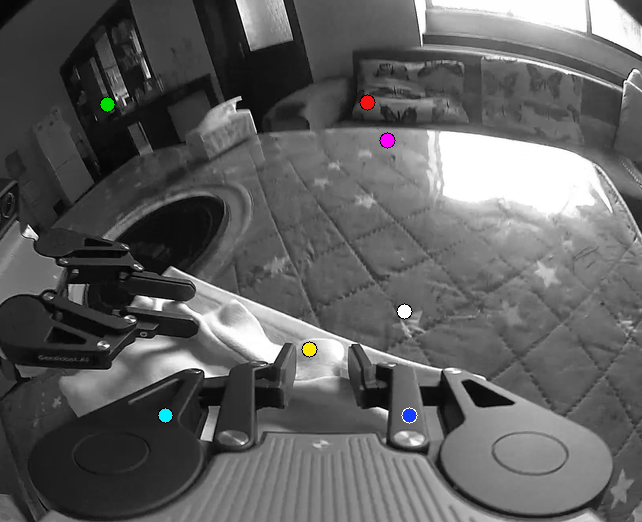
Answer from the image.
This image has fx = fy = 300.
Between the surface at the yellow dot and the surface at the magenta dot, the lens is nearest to the surface at the yellow dot.
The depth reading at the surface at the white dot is twenty centimetres.
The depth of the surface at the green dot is three hundred two centimetres.
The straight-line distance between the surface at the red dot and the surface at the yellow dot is one hundred fifty-two centimetres.
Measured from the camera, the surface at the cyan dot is six centimetres away.
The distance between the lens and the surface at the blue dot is six centimetres.
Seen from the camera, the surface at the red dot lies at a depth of one hundred thirty-eight centimetres.
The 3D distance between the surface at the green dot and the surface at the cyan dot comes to four hundred seventy-nine centimetres.
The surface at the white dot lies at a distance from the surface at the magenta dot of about thirty-one centimetres.
